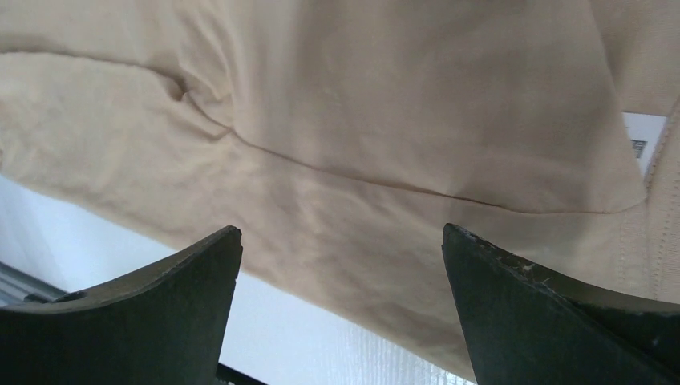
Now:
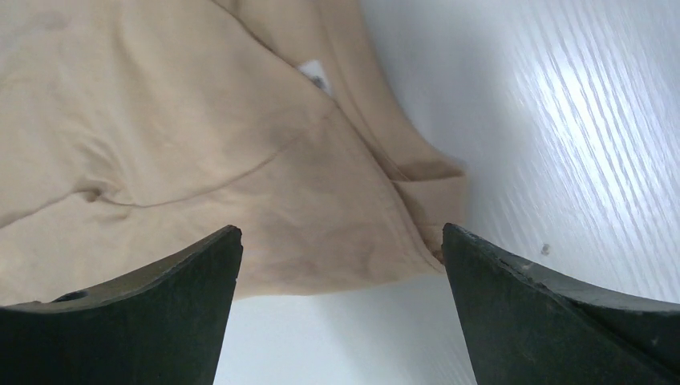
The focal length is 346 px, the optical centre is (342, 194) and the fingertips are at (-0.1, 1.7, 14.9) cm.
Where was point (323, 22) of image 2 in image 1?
out of view
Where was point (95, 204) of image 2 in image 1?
[180, 105]
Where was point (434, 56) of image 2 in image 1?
out of view
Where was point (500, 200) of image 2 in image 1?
out of view
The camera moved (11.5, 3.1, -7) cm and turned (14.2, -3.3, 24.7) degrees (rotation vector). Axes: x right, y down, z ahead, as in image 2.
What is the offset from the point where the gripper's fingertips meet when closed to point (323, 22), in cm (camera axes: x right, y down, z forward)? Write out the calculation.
Same point in image 1: out of view, so can't triangulate
Estimated depth ~ 17.4 cm
Right of the camera = (x - centre x) * depth / focal length = (323 - 342) * 17.4 / 346 = -1.0 cm
Down from the camera = (y - centre y) * depth / focal length = (22 - 194) * 17.4 / 346 = -8.6 cm
From the fingertips = (right, down, depth) - fingertips = (-1.0, -8.6, 17.4) - (-0.1, 1.7, 14.9) = (-0.9, -10.3, 2.5) cm
Between the fingers? no
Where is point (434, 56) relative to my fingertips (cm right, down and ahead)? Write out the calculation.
Same point in image 1: out of view, so can't triangulate
Estimated depth ~ 16.2 cm
Right of the camera = (x - centre x) * depth / focal length = (434 - 342) * 16.2 / 346 = 4.3 cm
Down from the camera = (y - centre y) * depth / focal length = (56 - 194) * 16.2 / 346 = -6.5 cm
From the fingertips = (right, down, depth) - fingertips = (4.3, -6.5, 16.2) - (-0.1, 1.7, 14.9) = (4.4, -8.2, 1.3) cm
Between the fingers? no
